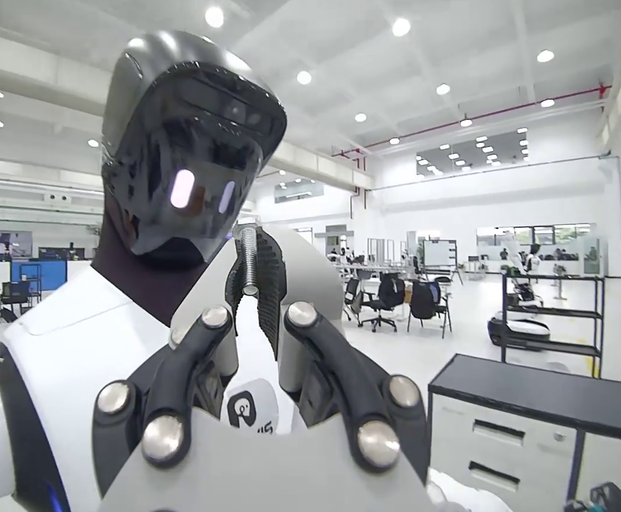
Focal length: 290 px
1. Out of the spot at (326, 223) and the spot at (59, 112), which one is the farther away?
spot at (326, 223)
2. depth from camera for the spot at (222, 56)
Give it in m. Digits only.
0.24
3. The spot at (256, 248) — depth in m? Digits only.
0.12
4. Is the spot at (363, 5) less than 5m out from the lens? Return a boolean.
true
5. Nearer to camera: the spot at (414, 19), or the spot at (46, 130)?
spot at (414, 19)
